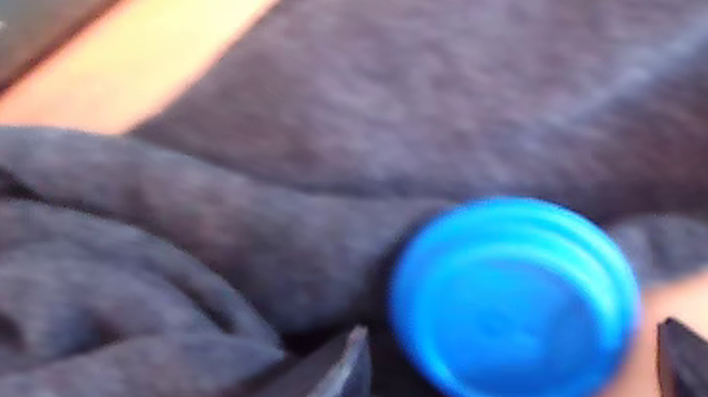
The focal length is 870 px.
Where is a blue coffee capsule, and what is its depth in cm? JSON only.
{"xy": [513, 292], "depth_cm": 11.3}
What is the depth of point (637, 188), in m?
0.129
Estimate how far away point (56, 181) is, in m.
0.122
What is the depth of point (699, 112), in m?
0.129
